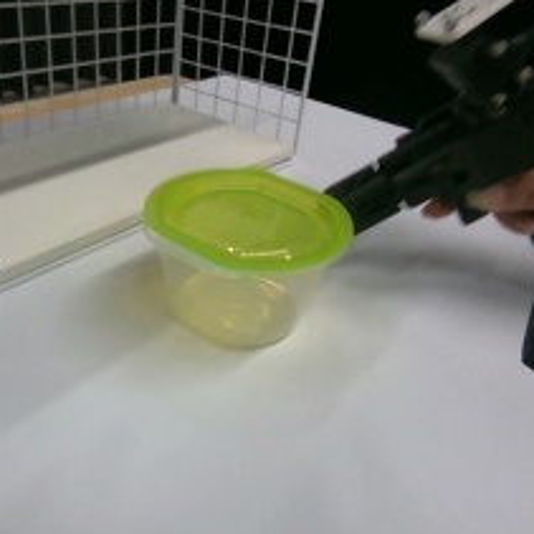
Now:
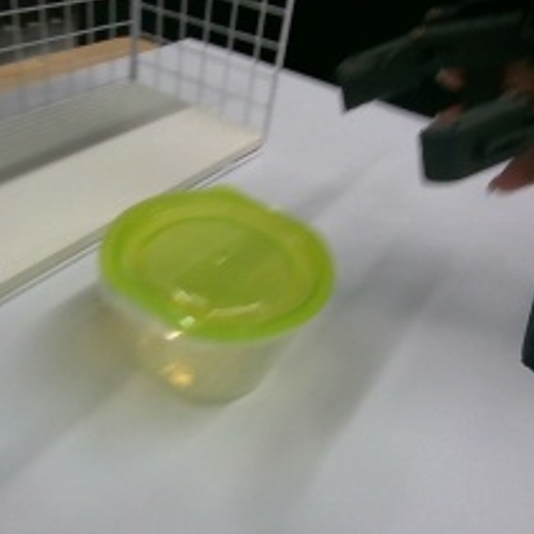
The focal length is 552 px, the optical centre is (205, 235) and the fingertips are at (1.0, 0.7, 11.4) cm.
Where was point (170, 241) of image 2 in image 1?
[206, 205]
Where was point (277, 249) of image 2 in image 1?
[300, 213]
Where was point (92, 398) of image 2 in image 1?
[129, 345]
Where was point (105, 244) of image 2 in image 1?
[148, 207]
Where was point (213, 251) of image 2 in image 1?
[244, 214]
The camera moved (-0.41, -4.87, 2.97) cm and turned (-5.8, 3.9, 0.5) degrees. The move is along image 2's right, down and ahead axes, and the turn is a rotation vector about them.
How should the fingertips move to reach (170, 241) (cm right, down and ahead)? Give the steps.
In image 1: (206, 205)
Lens distortion: small
With the camera's turn undone = (206, 205) rotated by (5.8, -3.9, -0.5) degrees = (168, 148)
Parallax in y = 148 − 241 = -93 px
Pixels from centre = 148 − 235 = -87 px
Depth = (focal length × move down − pixels from centre × move ahead) ÷ parallax = (552 × (-4.87) − (-87) × 2.97) ÷ (-93) = (-2688.24 − (-258.39)) ÷ (-93) = -2429.85 ÷ (-93) = 26.1 cm
Right of the camera = (x − centre x) × depth ÷ focal length = (170 − 205) × 26.1 ÷ 552 = -1.7 cm
Down from the camera = (y − centre y) × depth ÷ focal length = (241 − 235) × 26.1 ÷ 552 = 0.3 cm
Offset = (right, down, depth) − fingertips = (-1.7, 0.3, 26.1) − (1.0, 0.7, 11.4) = (-2.7, -0.4, 14.7) cm
Between the fingers? no
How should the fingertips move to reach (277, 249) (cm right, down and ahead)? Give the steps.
In image 1: (300, 213)
Lens distortion: small
With the camera's turn undone = (300, 213) rotated by (5.8, -3.9, -0.5) degrees = (262, 156)
Parallax in y = 156 − 249 = -93 px
Pixels from centre = 156 − 235 = -79 px
Depth = (focal length × move down − pixels from centre × move ahead) ÷ parallax = (552 × (-4.87) − (-79) × 2.97) ÷ (-93) = (-2688.24 − (-234.63)) ÷ (-93) = -2453.61 ÷ (-93) = 26.4 cm
Right of the camera = (x − centre x) × depth ÷ focal length = (277 − 205) × 26.4 ÷ 552 = 3.4 cm
Down from the camera = (y − centre y) × depth ÷ focal length = (249 − 235) × 26.4 ÷ 552 = 0.7 cm
Offset = (right, down, depth) − fingertips = (3.4, 0.7, 26.4) − (1.0, 0.7, 11.4) = (2.4, 0.0, 15.0) cm
Between the fingers? no
